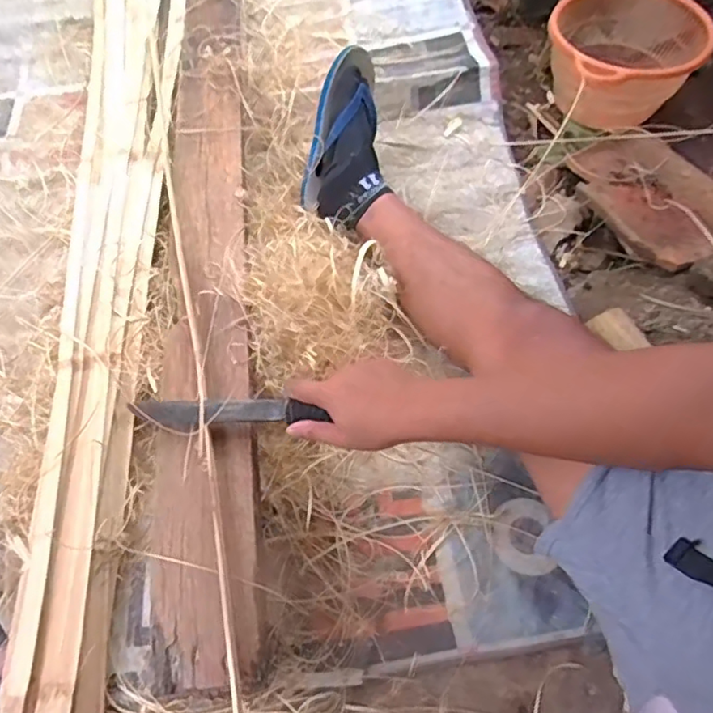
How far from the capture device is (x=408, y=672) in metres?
0.602

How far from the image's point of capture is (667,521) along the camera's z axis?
495 millimetres

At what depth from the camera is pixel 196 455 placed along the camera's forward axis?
0.607 metres

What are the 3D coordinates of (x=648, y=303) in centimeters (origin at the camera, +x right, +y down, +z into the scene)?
(41.3, -7.3, 86.6)

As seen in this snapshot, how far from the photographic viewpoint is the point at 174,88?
103.4 cm

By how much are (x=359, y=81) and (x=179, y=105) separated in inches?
11.85

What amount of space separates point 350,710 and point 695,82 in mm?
1119

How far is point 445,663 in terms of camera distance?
1.999 ft

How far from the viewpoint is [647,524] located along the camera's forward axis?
0.502m

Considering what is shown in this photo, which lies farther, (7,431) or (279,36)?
(279,36)

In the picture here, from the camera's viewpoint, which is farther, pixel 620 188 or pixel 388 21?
pixel 388 21

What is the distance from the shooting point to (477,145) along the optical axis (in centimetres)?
106.6

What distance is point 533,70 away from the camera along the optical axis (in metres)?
1.162

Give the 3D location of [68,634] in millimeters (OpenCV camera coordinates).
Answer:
(-306, 295, 593)

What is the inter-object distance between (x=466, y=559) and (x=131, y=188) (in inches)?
29.74

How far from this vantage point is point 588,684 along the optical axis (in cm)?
61.4

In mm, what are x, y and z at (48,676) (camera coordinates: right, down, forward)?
(-315, 327, 568)

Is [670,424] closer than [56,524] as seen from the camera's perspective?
Yes

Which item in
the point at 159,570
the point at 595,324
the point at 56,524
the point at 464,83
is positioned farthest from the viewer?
the point at 464,83

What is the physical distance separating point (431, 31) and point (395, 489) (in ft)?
3.035

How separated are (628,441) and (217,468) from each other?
385 mm

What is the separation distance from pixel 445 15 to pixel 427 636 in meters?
1.121

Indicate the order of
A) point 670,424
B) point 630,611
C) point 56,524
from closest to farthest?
point 670,424, point 630,611, point 56,524
